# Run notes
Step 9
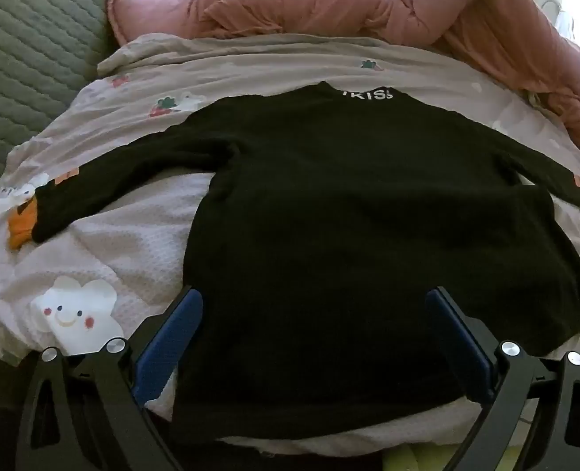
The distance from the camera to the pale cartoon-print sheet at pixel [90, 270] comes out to 181 millimeters.
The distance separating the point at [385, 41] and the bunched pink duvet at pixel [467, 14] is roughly 282 millimeters.
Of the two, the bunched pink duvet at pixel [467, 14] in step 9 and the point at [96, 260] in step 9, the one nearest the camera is the point at [96, 260] in step 9.
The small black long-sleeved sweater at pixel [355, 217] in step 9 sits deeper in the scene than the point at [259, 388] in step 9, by 74 millimeters.
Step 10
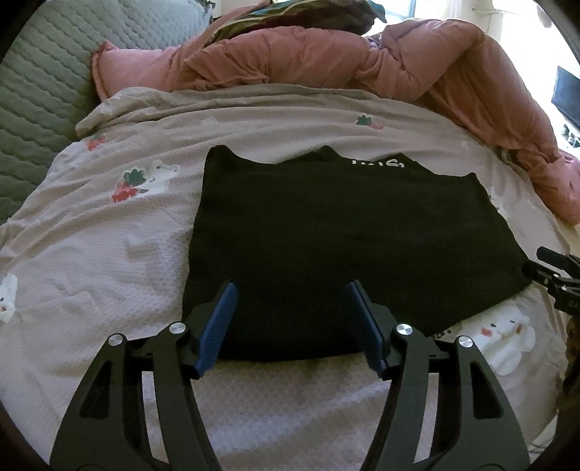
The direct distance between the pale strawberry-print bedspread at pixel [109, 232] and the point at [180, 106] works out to 349 millimeters.
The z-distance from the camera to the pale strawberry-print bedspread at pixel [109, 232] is 184 millimeters.
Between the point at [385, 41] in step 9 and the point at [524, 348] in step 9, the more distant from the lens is the point at [385, 41] in step 9.
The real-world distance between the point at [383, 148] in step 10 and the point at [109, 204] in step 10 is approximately 410 millimeters.
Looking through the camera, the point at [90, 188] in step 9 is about 253 millimeters away.
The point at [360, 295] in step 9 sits 186 millimeters from the camera.
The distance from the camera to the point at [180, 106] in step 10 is 394 millimeters.
